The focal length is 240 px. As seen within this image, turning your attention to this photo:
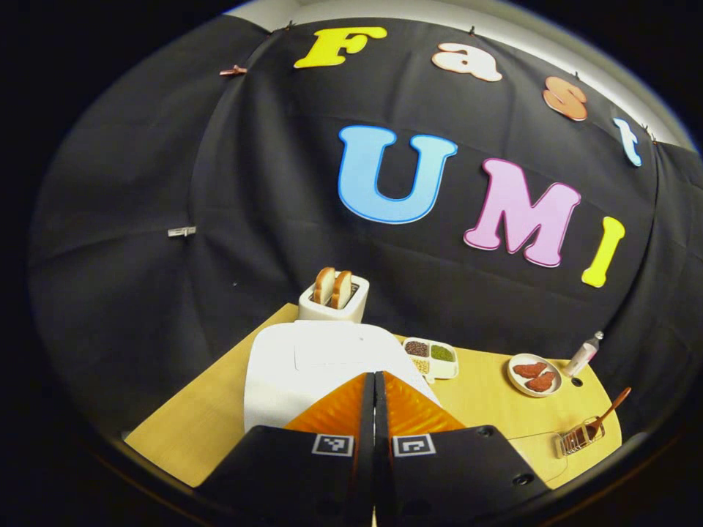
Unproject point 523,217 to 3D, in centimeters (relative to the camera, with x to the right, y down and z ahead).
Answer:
(48.2, -15.3, 52.2)

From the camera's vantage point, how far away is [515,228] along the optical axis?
1.763 ft

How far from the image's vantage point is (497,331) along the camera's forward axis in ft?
2.023

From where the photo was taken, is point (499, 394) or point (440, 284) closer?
point (499, 394)

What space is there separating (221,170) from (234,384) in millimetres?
709

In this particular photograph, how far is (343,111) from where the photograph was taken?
563mm

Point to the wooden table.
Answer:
[209, 432]

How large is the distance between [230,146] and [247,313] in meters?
0.677

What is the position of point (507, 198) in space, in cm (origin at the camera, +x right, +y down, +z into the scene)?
(42.9, -21.0, 52.3)

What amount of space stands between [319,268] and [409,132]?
1.704ft

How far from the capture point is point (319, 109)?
573mm

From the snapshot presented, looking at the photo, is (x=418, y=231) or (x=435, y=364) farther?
(x=418, y=231)

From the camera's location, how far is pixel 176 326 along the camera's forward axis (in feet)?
2.185

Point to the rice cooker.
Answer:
[322, 366]

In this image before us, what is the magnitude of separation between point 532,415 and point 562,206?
0.672m

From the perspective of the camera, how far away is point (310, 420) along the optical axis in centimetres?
9.0

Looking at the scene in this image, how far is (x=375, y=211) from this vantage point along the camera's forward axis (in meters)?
0.621

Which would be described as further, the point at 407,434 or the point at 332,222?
the point at 332,222

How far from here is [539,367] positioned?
1.487 ft
